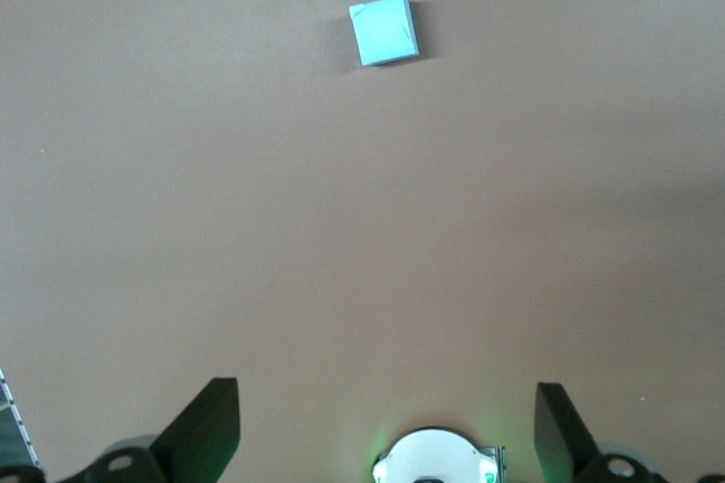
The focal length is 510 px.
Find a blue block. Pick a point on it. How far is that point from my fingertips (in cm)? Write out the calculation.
Where the fingertips would meet: at (388, 411), depth ≈ 16.4 cm
Blue block: at (385, 34), depth ≈ 53.4 cm
Forward = object depth - fingertip depth = 53.4 - 16.4 = 37.0 cm
Right of the fingertips ≈ -2.6 cm
Down from the fingertips ≈ -26.1 cm
Distance = √(forward² + right² + down²) = √(37.0² + (-2.6)² + (-26.1)²) = 45.4 cm
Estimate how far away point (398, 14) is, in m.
0.528
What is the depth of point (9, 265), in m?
0.714
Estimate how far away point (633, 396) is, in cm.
71.7
